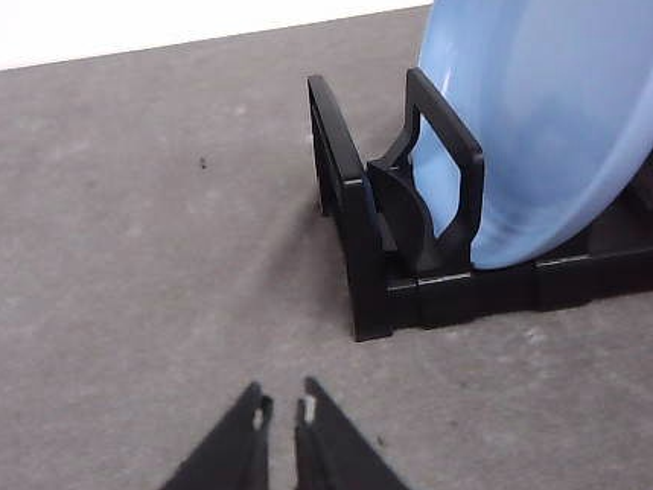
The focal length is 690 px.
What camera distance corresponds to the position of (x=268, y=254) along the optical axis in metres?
0.363

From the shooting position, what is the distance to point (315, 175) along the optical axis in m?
0.430

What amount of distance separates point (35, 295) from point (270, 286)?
0.123 meters

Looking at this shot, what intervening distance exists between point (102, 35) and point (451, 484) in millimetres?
584

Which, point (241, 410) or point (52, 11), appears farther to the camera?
point (52, 11)

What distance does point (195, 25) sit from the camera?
26.83 inches

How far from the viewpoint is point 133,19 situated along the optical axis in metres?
0.669

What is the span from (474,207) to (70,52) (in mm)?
533

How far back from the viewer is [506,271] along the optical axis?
0.297 metres

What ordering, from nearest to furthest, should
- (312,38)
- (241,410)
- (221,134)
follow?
1. (241,410)
2. (221,134)
3. (312,38)

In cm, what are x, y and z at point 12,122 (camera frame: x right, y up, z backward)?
(-25.9, 10.1, -55.7)

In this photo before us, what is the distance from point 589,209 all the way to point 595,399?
0.075 meters

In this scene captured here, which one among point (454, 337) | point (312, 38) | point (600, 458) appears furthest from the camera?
point (312, 38)

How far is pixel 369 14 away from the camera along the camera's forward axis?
0.703 metres

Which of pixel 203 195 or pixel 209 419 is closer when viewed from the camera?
pixel 209 419

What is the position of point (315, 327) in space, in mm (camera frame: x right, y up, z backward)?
(-5, -38, -313)

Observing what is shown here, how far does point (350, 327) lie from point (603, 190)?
0.124 m

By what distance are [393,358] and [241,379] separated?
6.4 centimetres

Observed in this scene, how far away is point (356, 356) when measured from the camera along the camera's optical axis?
0.294 meters

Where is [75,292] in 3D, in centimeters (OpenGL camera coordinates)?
(-13.0, -2.5, -35.1)

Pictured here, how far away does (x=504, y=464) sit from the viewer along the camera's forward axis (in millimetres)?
245

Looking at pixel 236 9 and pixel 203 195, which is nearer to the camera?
pixel 203 195

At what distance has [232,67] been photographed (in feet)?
2.002
